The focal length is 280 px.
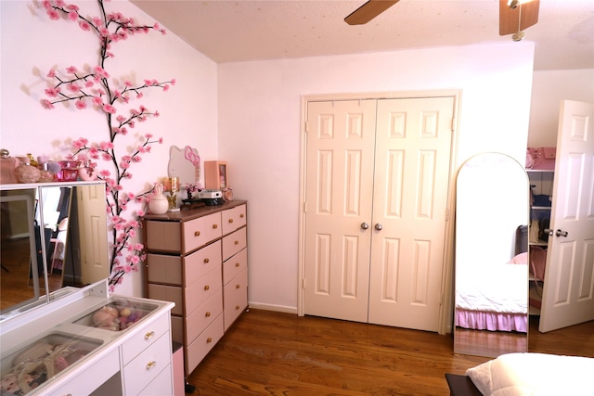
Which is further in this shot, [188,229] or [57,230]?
[188,229]

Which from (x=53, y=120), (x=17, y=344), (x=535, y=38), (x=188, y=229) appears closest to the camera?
(x=17, y=344)

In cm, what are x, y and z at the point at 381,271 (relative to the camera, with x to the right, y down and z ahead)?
(78, 67, 257)

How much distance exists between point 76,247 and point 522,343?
10.2ft

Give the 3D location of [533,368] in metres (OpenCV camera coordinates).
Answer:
(0.94, 0.68, 1.12)

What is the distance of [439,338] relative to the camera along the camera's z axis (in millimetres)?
2432

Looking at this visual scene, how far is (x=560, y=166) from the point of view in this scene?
2377mm

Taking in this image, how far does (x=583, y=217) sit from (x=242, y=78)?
11.1 feet

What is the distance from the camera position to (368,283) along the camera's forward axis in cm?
261

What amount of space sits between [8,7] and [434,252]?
3003 mm

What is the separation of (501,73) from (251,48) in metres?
2.04

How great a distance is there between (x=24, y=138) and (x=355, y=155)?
2.16 meters

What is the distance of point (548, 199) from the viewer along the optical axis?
2.69 meters

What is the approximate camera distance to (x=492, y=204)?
232 cm

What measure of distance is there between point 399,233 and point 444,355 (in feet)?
3.27

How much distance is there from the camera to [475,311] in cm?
233

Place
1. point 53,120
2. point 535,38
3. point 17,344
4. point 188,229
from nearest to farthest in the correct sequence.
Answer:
point 17,344 < point 53,120 < point 188,229 < point 535,38

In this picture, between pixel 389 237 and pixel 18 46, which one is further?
pixel 389 237

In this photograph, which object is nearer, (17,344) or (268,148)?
(17,344)

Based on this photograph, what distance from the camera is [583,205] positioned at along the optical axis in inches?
98.7

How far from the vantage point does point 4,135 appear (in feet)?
3.80

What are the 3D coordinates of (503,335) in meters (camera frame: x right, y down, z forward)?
(1.68, 1.12, 2.29)

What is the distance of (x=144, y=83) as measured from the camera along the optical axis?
1.88 m
